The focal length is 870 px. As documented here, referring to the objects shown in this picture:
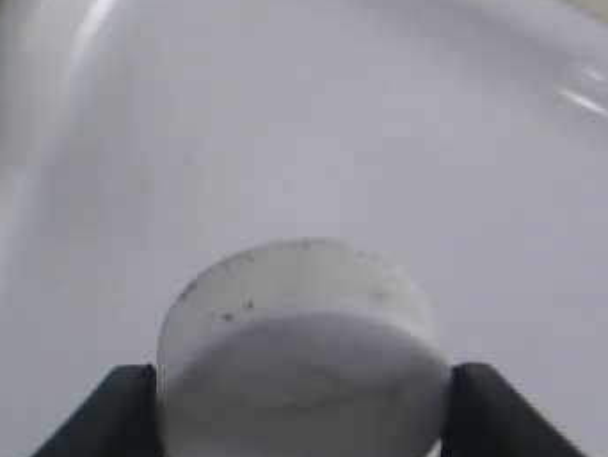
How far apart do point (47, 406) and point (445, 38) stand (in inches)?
4.27

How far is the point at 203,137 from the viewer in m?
0.167

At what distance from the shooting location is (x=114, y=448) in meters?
0.094

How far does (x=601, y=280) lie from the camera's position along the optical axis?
0.568 ft

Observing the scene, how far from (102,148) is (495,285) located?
0.081 m

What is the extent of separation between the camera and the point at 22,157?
0.167 m

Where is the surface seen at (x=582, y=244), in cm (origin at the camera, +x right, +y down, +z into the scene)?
(5.4, 0.3, 17.1)

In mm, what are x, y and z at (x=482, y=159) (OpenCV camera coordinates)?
(34, -13, 167)

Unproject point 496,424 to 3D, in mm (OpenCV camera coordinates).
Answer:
(21, 21, 96)

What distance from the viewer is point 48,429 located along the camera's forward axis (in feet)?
0.601

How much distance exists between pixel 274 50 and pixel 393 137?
0.028 m

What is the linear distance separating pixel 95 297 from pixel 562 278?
0.092m

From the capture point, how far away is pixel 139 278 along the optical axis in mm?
175

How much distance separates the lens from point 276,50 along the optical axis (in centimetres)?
16.3

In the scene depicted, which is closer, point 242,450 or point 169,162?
point 242,450

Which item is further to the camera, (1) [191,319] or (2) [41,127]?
(2) [41,127]

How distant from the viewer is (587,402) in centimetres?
18.0

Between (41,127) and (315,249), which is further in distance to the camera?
(41,127)

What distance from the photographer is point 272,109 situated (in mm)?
166

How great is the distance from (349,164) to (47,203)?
5.9 cm

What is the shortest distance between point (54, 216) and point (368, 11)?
0.238 feet
